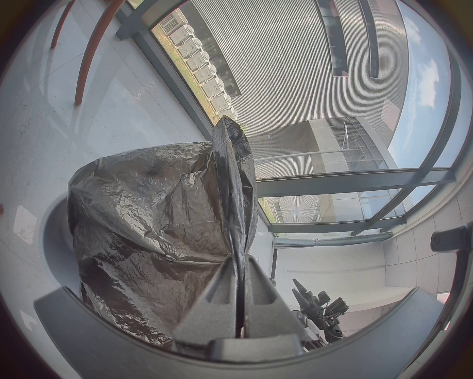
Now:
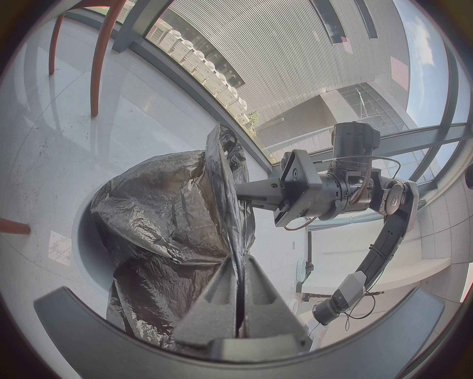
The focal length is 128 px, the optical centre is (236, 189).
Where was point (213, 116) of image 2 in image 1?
[196, 125]
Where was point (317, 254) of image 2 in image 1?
[280, 271]
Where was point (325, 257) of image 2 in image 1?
[288, 275]
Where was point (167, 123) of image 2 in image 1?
[147, 124]
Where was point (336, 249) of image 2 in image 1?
[300, 268]
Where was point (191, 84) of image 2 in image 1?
[181, 88]
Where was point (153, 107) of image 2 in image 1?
[137, 106]
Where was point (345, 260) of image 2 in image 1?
[307, 280]
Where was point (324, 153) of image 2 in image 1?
[297, 179]
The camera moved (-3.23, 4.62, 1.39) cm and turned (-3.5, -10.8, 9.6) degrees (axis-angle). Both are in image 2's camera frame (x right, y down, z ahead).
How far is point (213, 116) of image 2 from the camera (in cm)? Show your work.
Same point in image 1: (196, 125)
Lens distortion: too large to triangulate
Depth by eye ≈ 73.7 cm
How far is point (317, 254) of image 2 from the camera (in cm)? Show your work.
Same point in image 1: (280, 271)
Lens distortion: too large to triangulate
Depth by eye ≈ 256.8 cm
